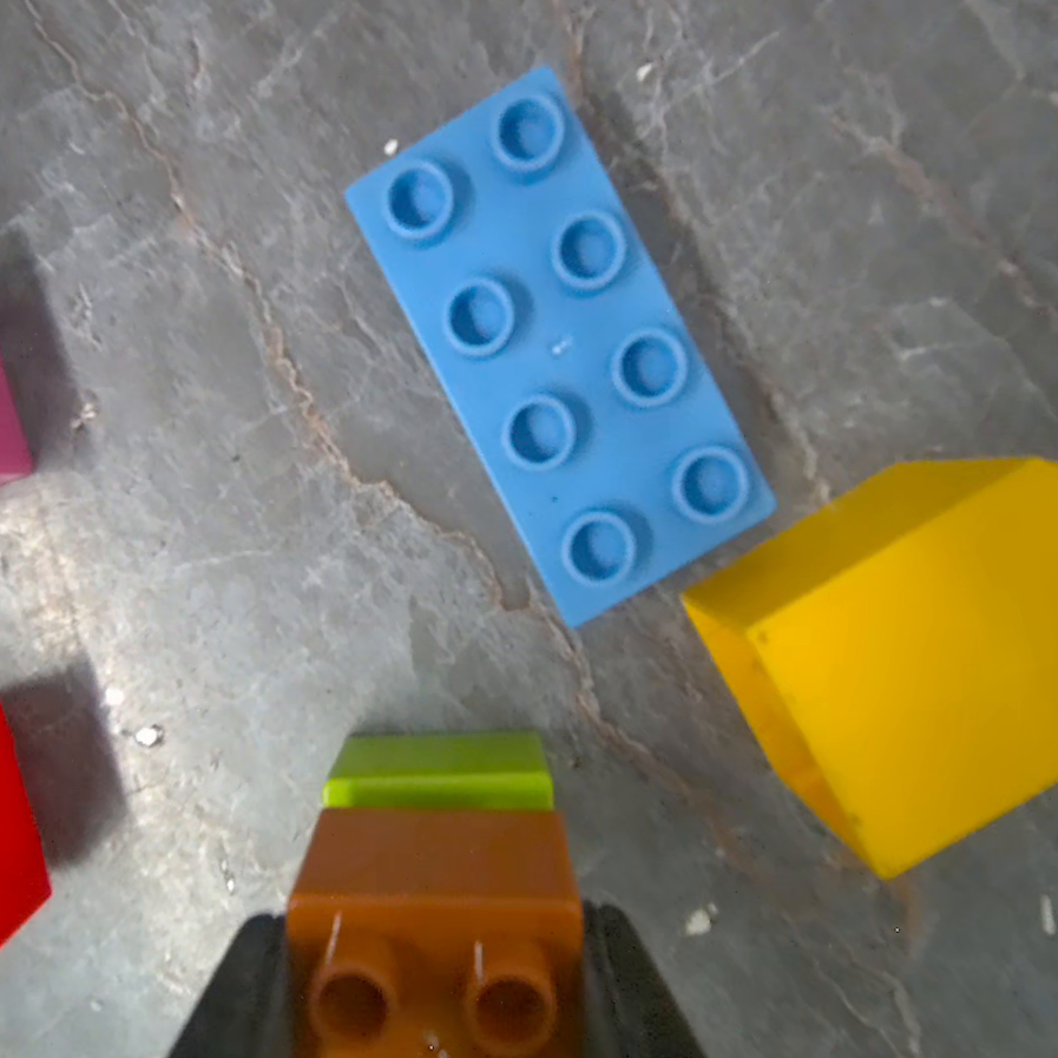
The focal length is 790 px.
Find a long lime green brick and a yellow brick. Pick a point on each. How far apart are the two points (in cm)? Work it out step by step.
Long lime green brick: pixel (393, 771), depth ≈ 11.0 cm
Yellow brick: pixel (935, 648), depth ≈ 9.2 cm
Gap in the image plane ≈ 6.7 cm
Depth gap = 11.0 − 9.2 = 1.8 cm
Straight-line distance = √(gap in the image plane² + depth gap²) = √(6.7² + 1.8²) = 6.9 cm
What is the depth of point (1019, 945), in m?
0.12
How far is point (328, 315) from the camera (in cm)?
12.6
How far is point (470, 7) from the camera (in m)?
0.12
